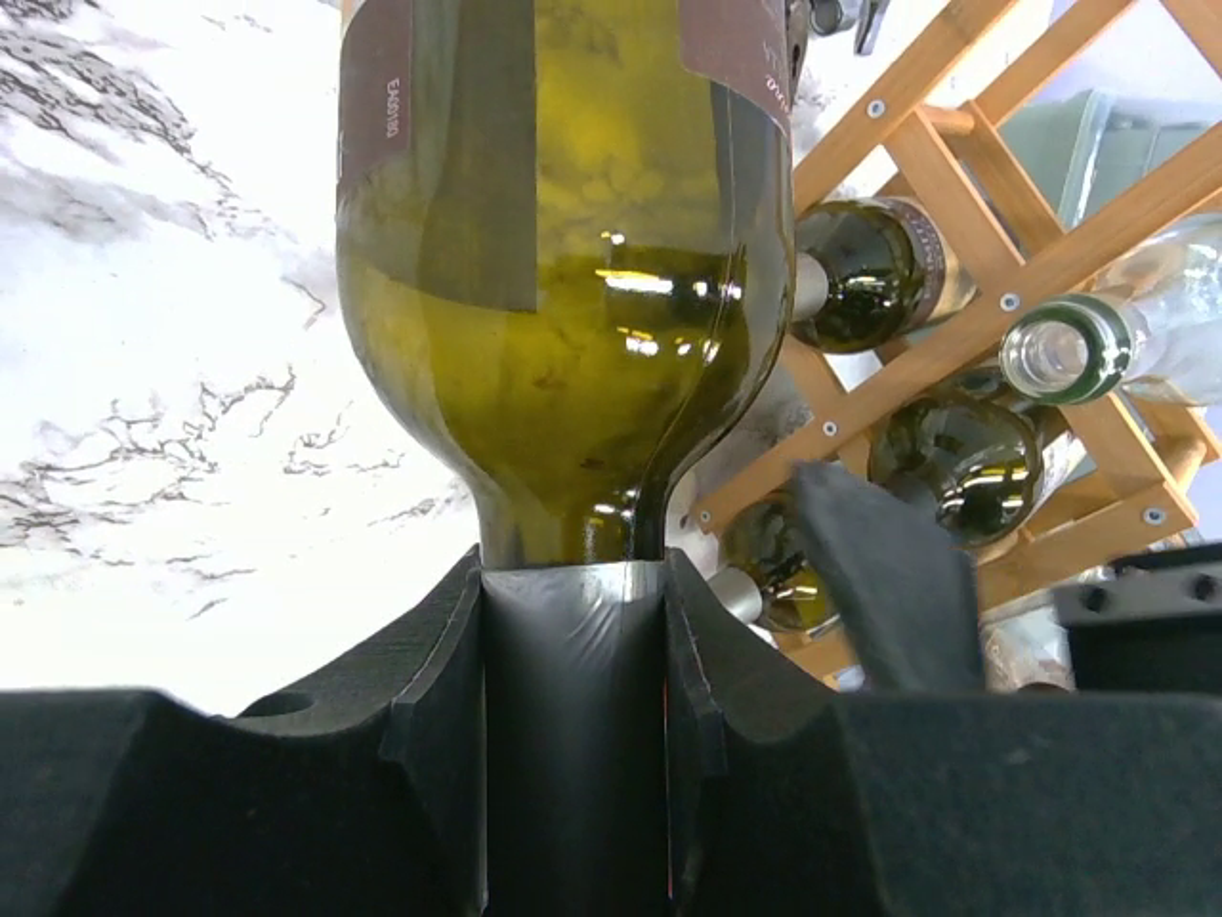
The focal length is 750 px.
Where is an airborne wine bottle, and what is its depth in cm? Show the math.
Position in the image: (974, 453)
Edges: (909, 404), (1041, 501)
Apparent size = sqrt((1041 - 909)^2 + (501 - 404)^2) = 164 px
Actual size ≈ 7.0 cm
Depth = focal length * actual size / apparent size = 750 * 7.0 / 164 = 32.0 cm
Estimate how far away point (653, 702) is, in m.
0.112
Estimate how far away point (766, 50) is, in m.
0.114
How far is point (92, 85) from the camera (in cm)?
19.3
